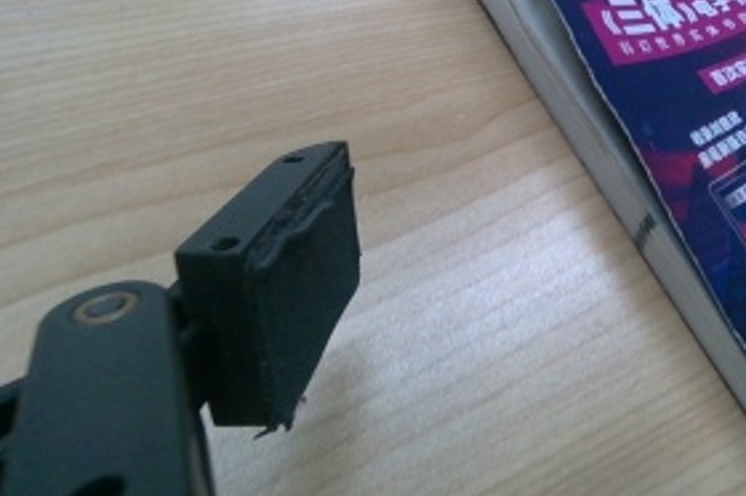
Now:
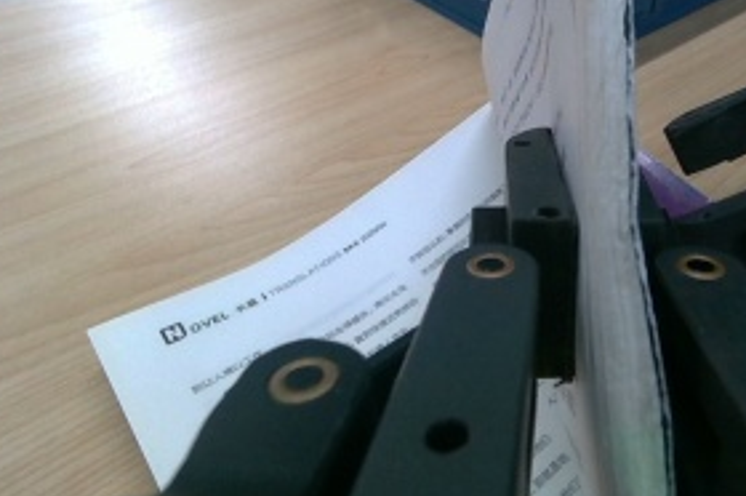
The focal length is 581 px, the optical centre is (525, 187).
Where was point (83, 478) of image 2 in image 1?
[438, 34]
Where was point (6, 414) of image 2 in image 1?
out of view
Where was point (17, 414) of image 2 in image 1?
out of view
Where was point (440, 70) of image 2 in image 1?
out of view
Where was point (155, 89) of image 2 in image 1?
out of view
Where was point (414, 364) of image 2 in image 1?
on the gripper
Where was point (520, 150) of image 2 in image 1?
on the gripper
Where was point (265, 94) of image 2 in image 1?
out of view
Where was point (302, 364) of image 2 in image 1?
on the gripper
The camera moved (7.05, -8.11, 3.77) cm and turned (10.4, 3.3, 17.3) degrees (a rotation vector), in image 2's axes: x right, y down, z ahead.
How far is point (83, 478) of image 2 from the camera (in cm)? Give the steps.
Match in image 1: (438, 34)
Lens distortion: small
Without the rotation = (438, 34) rotated by (-10.4, -3.3, -17.3) degrees = (381, 177)
Parallax in y = 177 - 478 = -301 px
Pixels from centre = 177 - 187 = -10 px
Depth = (focal length * move down - pixels from centre * move ahead) / parallax = (581 * (-8.11) - (-10) * 3.77) / (-301) = (-4711.91 - (-37.7)) / (-301) = -4674.21 / (-301) = 15.5 cm
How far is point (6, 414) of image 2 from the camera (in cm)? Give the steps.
Match in image 1: out of view, so can't triangulate
Estimated depth: about 16.4 cm
